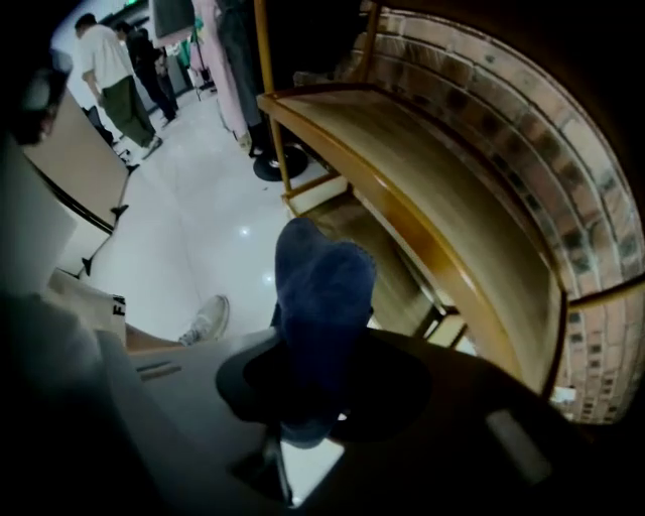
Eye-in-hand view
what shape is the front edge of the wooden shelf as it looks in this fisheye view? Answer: It looks like a curved arc.
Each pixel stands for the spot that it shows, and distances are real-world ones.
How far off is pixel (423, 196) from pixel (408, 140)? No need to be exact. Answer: 138 millimetres
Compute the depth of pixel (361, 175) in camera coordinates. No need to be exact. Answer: 137 millimetres
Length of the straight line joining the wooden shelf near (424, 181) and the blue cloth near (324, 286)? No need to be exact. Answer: 165 millimetres
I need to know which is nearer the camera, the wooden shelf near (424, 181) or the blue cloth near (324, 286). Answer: the blue cloth
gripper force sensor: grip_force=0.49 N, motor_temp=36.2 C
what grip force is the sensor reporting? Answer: The grip force reads 0.49 N.
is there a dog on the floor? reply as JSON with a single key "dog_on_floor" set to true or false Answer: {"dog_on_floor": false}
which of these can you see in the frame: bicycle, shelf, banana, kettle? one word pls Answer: Shelf
